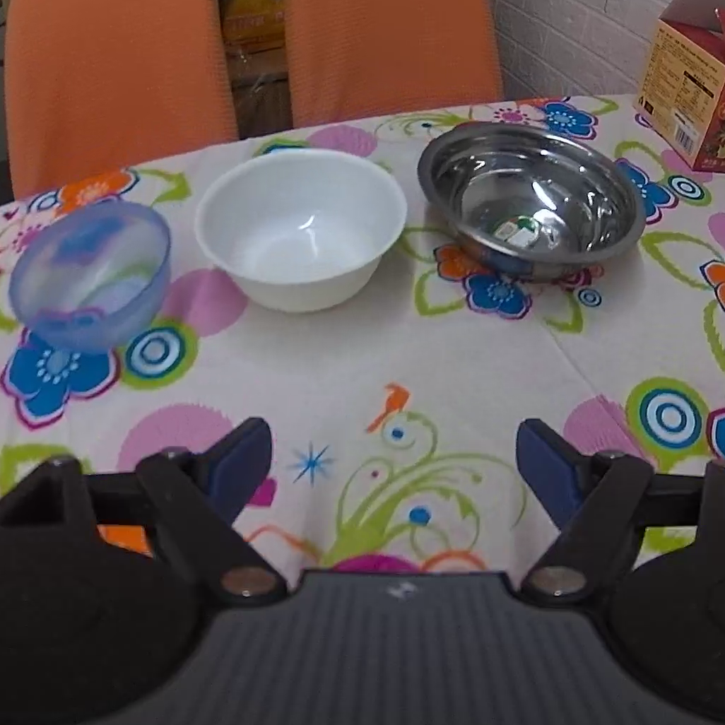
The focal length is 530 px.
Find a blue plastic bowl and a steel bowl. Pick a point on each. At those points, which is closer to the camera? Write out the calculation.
Blue plastic bowl: pixel (90, 284), depth ≈ 28.9 cm
Steel bowl: pixel (537, 204), depth ≈ 35.0 cm
Comparison: 28.9 < 35.0
Closer to the camera: blue plastic bowl
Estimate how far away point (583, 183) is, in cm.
34.0
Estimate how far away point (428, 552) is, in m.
0.204
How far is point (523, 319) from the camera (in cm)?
29.8
